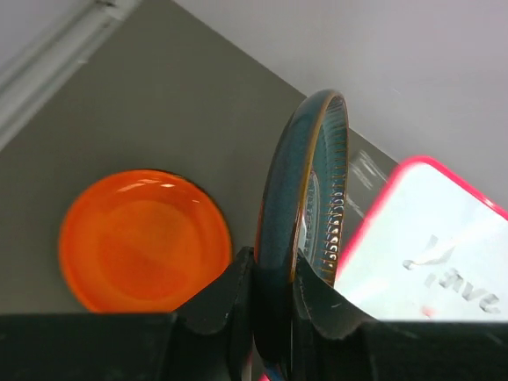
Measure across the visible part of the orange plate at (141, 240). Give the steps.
Actual span ~ 15.6 cm
Edge pixels: (59, 240), (231, 240)
Span in the image = 231 - 59 = 172 px
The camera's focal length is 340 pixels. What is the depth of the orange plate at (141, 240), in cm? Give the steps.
Distance = focal length * actual span / span in the image = 340 * 15.6 / 172 = 30.8 cm
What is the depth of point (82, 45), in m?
0.402
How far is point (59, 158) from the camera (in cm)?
33.1
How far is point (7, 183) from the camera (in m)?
0.303
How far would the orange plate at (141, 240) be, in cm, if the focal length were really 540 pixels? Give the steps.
Distance = focal length * actual span / span in the image = 540 * 15.6 / 172 = 49.0 cm
